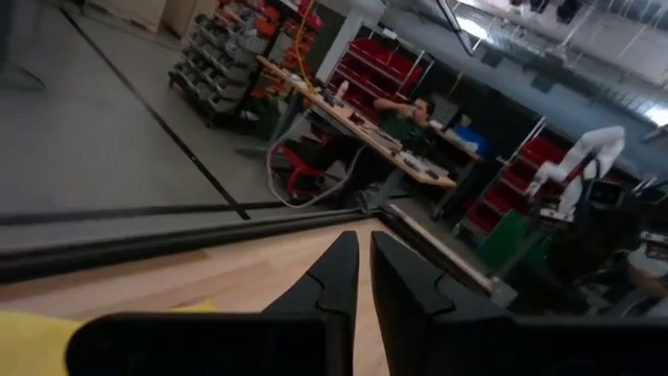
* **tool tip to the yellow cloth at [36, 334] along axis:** 74 millimetres.
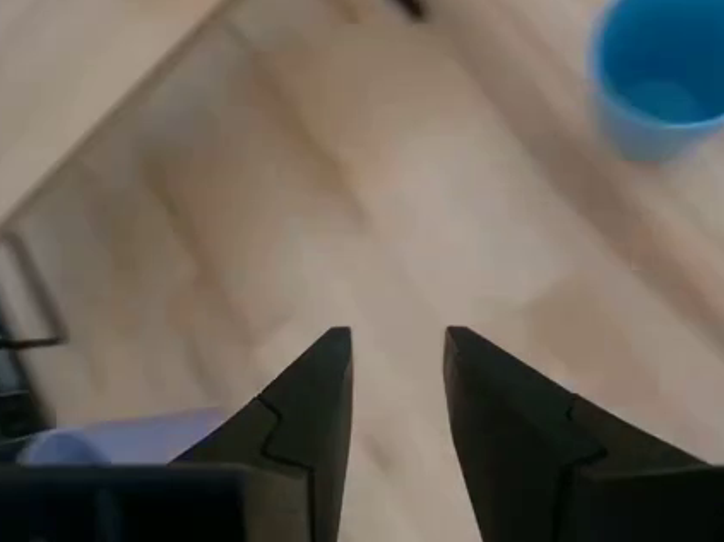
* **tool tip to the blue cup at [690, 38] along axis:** 224 millimetres.
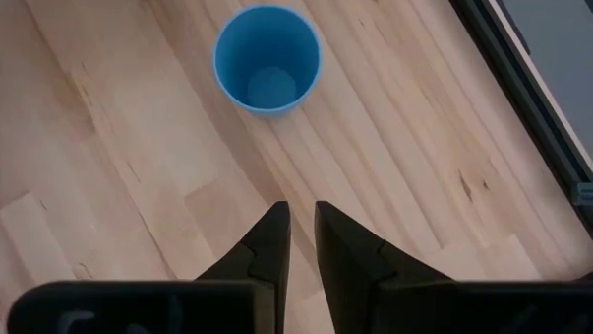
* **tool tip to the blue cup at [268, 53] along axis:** 223 millimetres.
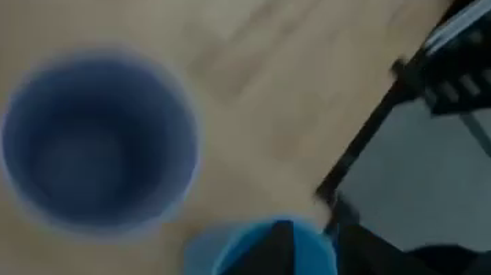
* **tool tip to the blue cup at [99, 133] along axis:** 187 millimetres.
